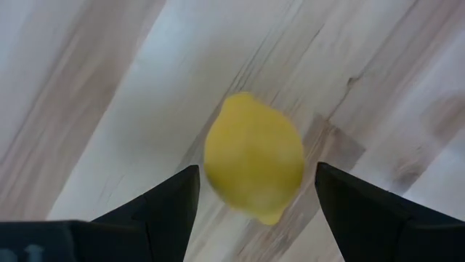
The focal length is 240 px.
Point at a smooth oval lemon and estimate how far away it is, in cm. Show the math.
Pixel: (253, 158)
Edge pixels: (207, 133), (301, 182)
Size in pixels = sqrt((301 - 207)^2 + (182 - 133)^2) = 106 px
Real size ≈ 4.4 cm
Depth = focal length * real size / size in pixels = 240 * 4.4 / 106 = 10.0 cm
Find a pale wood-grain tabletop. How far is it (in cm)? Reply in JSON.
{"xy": [86, 94], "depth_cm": 11.0}
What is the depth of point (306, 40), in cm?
11.6
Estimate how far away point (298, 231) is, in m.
0.15
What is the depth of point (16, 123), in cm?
10.9
